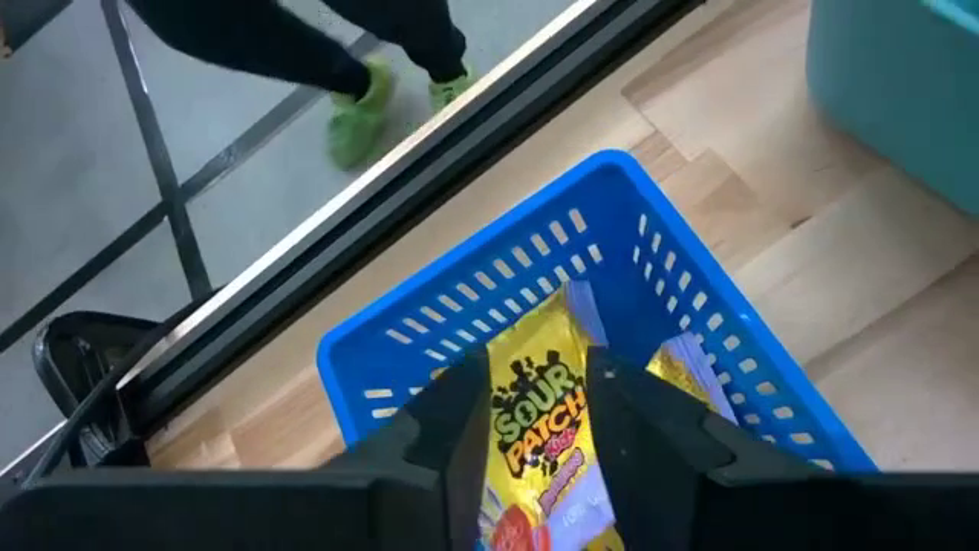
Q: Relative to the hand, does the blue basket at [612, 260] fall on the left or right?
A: right
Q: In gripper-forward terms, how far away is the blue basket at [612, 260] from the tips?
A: 6.3 cm from the fingertips.
